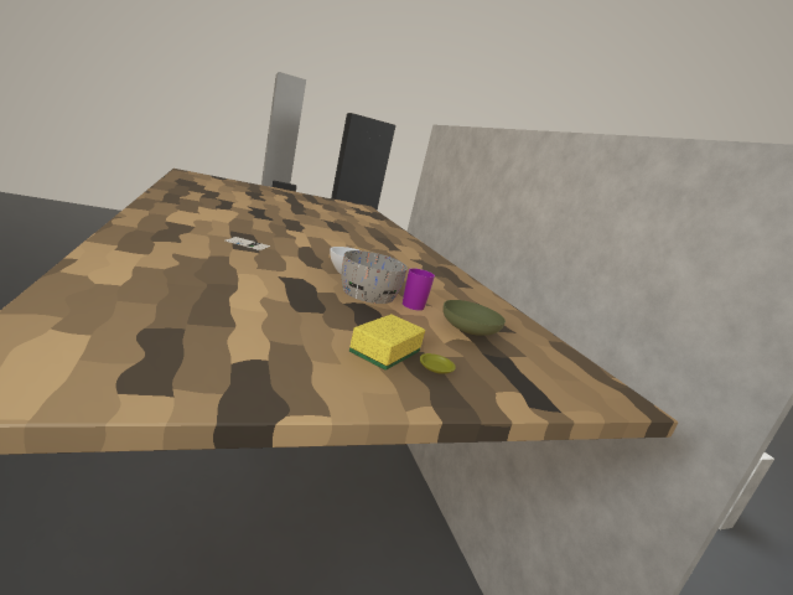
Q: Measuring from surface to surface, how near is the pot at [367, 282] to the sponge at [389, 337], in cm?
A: around 13.0 centimetres
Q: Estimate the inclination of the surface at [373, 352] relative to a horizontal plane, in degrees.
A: around 89 degrees
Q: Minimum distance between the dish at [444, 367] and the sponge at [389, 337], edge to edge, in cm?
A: around 1.4 centimetres
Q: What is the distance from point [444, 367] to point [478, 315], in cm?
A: around 25.1 centimetres
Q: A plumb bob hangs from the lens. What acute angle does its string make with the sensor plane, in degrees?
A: around 18 degrees
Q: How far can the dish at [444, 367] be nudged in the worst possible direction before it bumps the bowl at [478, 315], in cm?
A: around 12.4 centimetres
